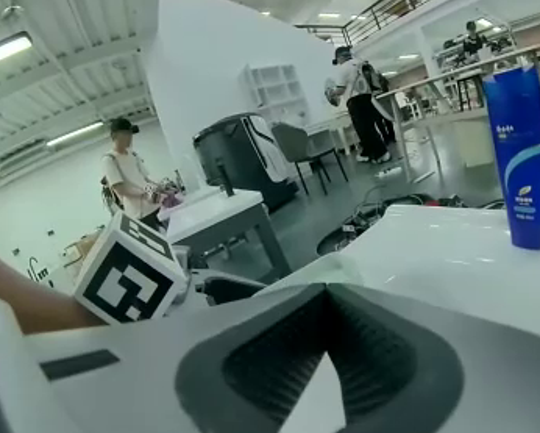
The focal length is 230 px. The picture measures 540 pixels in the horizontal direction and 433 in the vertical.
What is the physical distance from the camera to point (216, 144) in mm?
2171

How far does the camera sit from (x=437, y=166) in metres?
1.609

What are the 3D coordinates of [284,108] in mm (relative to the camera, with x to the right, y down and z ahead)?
(173, -1607, 3327)

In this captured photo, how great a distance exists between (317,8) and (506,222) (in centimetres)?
735.6

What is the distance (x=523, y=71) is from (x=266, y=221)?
96.0 cm

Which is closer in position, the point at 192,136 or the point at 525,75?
the point at 525,75

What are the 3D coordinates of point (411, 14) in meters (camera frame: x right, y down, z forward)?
(2.836, -4.276, 3.247)

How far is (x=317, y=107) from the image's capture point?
365.1 centimetres

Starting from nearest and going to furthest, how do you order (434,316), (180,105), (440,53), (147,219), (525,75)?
(434,316) < (525,75) < (147,219) < (180,105) < (440,53)

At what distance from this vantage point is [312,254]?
1305 millimetres

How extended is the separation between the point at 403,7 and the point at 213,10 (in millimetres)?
4707

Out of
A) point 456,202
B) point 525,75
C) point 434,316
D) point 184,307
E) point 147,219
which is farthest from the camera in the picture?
point 147,219

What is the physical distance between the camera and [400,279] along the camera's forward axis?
23.9cm

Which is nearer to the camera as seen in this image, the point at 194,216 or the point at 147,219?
the point at 194,216

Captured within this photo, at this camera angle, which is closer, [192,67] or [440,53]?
[192,67]

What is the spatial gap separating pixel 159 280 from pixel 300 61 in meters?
4.193

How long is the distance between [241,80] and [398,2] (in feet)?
15.434

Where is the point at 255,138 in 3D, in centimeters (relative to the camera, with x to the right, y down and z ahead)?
(-16.5, -75.4, 226.6)

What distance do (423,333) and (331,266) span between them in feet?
0.824

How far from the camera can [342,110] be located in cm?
386.3

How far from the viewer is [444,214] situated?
0.926 feet

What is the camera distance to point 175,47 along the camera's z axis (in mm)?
2469

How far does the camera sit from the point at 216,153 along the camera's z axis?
2203 millimetres
